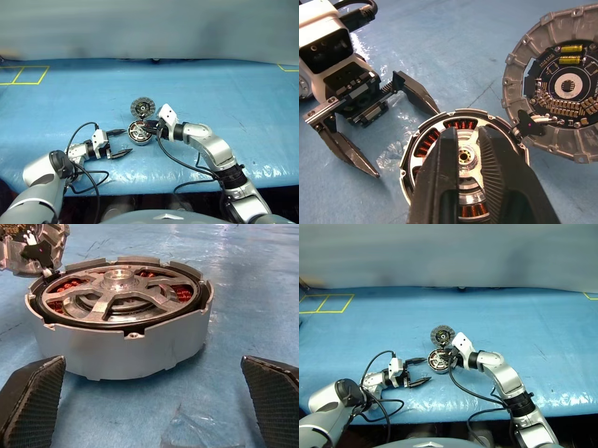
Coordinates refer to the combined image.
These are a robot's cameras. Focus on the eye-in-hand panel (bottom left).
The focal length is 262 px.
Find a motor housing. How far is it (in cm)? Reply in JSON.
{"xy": [118, 349], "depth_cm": 10.3}
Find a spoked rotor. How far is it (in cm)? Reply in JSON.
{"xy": [118, 298], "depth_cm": 12.6}
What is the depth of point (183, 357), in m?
0.119
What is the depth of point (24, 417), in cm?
6.6
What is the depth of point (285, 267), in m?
0.244
